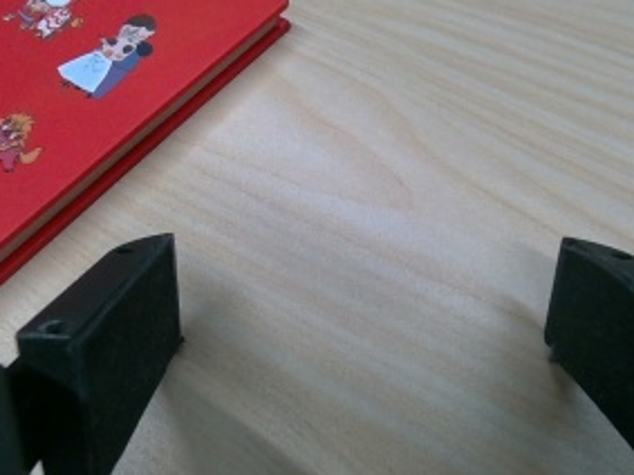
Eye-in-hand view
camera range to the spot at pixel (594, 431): 3.7 inches
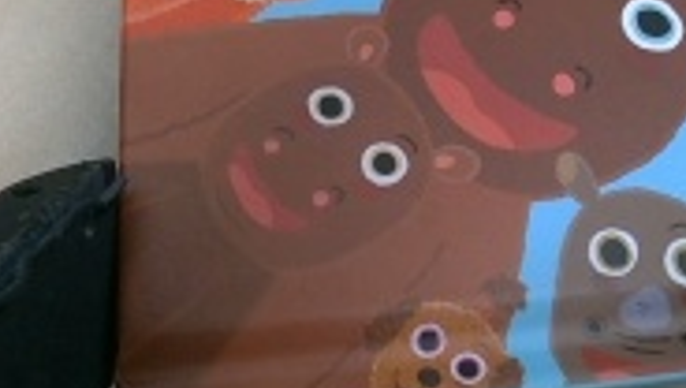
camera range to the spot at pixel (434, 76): 3.9 inches
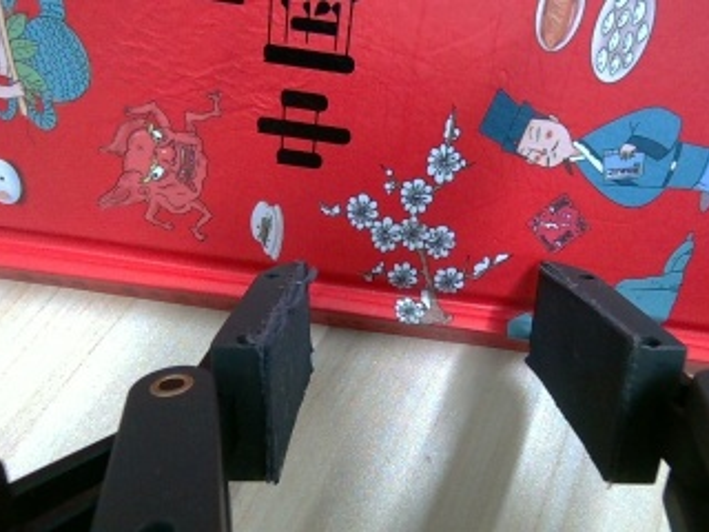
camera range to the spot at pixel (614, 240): 3.5 inches
